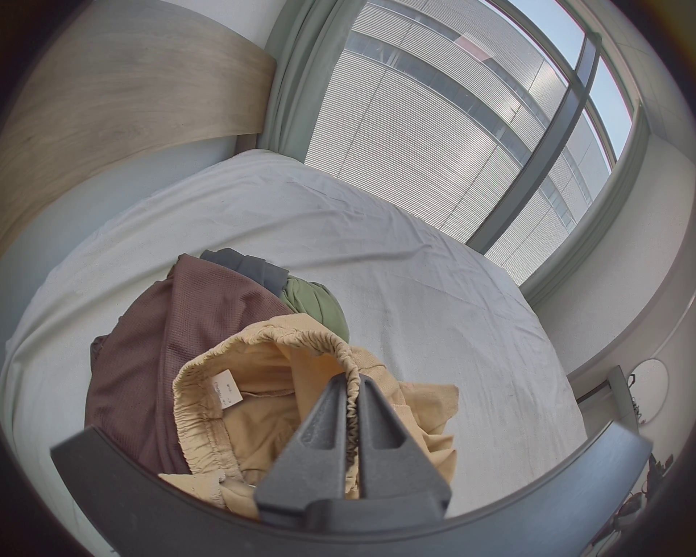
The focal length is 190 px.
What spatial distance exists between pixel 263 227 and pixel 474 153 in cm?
128.7

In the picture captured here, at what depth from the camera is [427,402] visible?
166 millimetres

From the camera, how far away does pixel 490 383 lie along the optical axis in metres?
0.34

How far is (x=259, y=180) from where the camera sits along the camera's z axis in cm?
54.3

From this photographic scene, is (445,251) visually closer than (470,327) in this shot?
No

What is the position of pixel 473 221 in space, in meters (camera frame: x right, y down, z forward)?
(0.943, -0.436, 1.203)

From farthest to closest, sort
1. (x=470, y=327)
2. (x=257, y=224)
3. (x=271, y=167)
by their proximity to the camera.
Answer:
(x=271, y=167) > (x=470, y=327) > (x=257, y=224)

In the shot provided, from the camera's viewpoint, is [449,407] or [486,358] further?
[486,358]

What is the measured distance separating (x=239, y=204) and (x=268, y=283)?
311 millimetres

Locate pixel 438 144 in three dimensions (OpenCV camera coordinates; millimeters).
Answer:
(536, -793, 883)

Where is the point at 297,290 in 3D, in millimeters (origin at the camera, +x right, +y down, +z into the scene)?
(-69, 15, 250)

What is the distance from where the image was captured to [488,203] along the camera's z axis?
1.10 m

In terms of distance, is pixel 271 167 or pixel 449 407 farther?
pixel 271 167

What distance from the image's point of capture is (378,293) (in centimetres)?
39.3

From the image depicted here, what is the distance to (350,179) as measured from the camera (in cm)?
104.7

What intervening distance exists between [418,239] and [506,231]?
3.154ft

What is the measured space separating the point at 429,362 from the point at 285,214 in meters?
0.47

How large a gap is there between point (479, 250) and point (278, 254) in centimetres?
142.0

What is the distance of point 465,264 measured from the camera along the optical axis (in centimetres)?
81.9

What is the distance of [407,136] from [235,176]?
3.021 feet

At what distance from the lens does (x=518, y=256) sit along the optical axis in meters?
1.22

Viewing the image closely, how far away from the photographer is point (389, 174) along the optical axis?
102.7 centimetres

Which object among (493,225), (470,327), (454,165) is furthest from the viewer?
(493,225)
